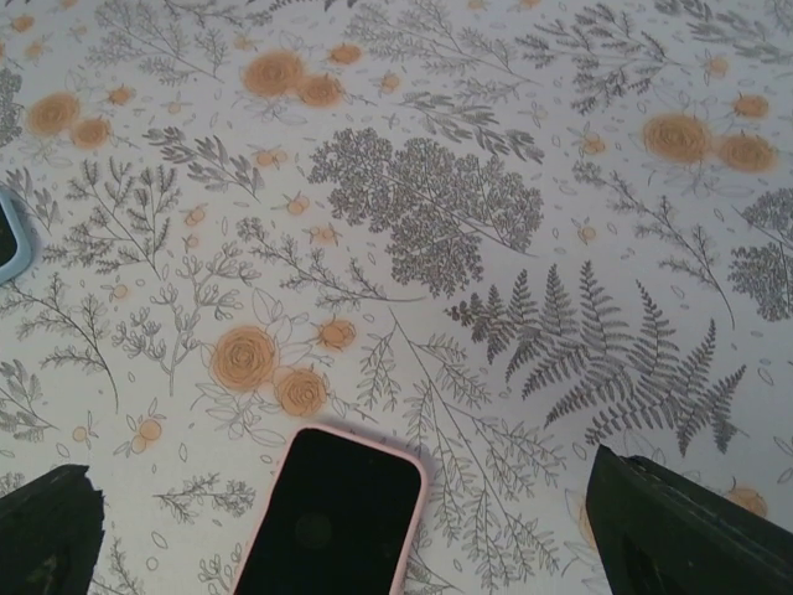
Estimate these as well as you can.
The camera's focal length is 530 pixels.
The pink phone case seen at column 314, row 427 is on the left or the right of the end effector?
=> Left
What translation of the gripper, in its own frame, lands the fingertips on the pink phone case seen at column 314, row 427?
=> Left by 2.2 centimetres / down by 10.9 centimetres / forward by 15.4 centimetres
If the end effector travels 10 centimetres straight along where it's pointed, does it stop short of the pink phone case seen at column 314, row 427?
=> Yes
